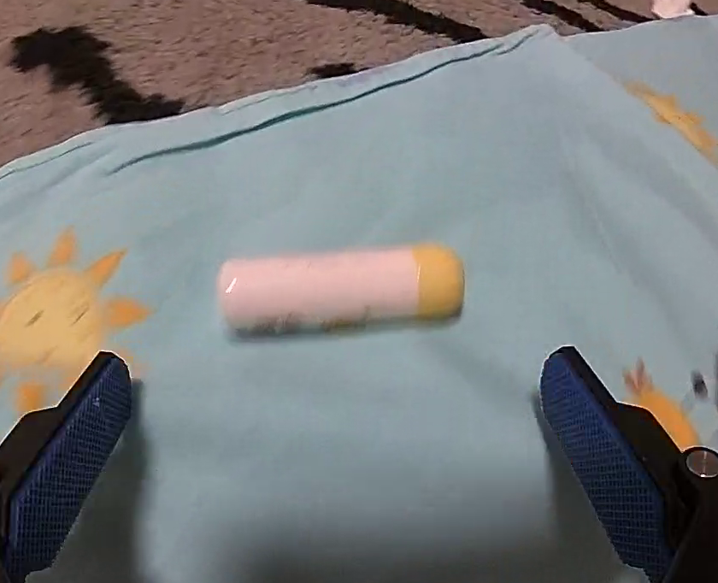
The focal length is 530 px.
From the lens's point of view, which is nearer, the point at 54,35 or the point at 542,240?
the point at 542,240

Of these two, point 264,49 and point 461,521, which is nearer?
point 461,521

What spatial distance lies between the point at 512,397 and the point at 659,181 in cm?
11.8

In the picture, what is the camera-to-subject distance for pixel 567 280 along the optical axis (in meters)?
0.157

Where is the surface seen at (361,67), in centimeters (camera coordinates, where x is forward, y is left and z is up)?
(21.0, -0.1, 9.5)

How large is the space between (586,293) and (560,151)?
64 mm

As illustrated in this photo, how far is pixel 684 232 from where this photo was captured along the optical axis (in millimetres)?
172

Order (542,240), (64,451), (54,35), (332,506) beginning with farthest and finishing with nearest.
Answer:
(54,35) → (542,240) → (332,506) → (64,451)

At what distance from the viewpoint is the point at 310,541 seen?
10.9 cm

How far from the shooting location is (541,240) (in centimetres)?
16.4

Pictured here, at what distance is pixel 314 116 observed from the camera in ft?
0.607

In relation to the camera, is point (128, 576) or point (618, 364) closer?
point (128, 576)

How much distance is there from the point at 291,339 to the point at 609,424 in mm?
80

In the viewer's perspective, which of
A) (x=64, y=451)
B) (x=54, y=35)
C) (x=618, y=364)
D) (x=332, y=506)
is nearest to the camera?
(x=64, y=451)

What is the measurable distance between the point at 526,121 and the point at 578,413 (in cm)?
13.3

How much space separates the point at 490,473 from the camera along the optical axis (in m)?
0.122

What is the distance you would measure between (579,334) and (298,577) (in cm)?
10.1

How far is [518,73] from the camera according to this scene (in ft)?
0.699

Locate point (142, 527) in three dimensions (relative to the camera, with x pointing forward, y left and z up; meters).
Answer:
(0.105, 0.048, -0.056)

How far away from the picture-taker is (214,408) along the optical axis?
0.123m

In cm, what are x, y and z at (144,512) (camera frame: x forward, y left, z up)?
(10.7, 4.8, -5.3)

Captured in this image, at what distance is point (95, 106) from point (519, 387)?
0.593 ft

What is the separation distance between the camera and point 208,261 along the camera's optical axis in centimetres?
14.5
